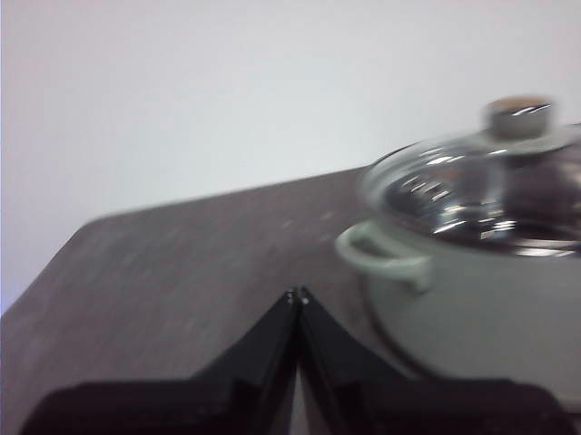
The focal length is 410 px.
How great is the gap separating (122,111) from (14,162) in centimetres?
20.4

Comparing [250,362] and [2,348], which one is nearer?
[250,362]

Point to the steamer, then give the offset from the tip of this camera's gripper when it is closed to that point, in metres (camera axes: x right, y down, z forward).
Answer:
(490, 299), offset (0.112, 0.021, 0.107)

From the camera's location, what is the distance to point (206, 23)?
0.679 metres

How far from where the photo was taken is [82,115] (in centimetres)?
70.2

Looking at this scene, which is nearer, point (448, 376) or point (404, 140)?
point (448, 376)

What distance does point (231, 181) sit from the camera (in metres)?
0.792

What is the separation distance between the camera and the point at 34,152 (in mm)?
711

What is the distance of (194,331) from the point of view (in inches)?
16.63

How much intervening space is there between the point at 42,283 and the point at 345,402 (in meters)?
0.624

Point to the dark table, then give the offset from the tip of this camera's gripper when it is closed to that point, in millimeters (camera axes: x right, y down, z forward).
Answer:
(182, 263), offset (-156, 35, 427)

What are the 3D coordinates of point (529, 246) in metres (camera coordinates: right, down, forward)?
(0.124, 0.015, 0.221)

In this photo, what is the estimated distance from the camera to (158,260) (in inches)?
22.80

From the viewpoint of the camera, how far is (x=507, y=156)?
0.291 m

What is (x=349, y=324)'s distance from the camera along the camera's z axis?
39.5 centimetres

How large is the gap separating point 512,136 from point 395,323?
16.0 centimetres

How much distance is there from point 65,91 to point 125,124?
0.102 m

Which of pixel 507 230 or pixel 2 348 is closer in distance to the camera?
pixel 507 230

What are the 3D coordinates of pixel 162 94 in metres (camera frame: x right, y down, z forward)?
(-0.230, -0.212, 0.710)
